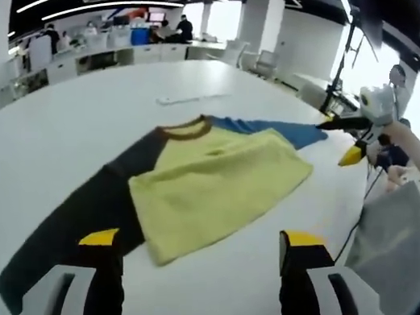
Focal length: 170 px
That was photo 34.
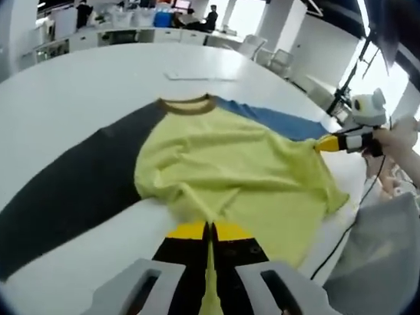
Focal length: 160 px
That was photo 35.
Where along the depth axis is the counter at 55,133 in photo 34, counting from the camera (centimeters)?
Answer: approx. 29.4cm
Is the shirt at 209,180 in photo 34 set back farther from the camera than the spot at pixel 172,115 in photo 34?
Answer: no
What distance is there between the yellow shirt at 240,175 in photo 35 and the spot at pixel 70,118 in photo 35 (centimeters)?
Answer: approx. 33.5cm
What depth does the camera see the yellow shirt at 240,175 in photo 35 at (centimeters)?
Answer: approx. 22.9cm
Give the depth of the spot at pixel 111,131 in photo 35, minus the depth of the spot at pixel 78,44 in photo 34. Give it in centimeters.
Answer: -253.1cm
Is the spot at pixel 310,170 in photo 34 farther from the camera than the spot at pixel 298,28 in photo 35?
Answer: no
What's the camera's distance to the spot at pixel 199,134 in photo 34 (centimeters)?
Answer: approx. 37.3cm
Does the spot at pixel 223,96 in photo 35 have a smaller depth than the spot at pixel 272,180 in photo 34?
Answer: no
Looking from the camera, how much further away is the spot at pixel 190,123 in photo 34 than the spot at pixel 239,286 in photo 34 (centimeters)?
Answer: approx. 24.3cm
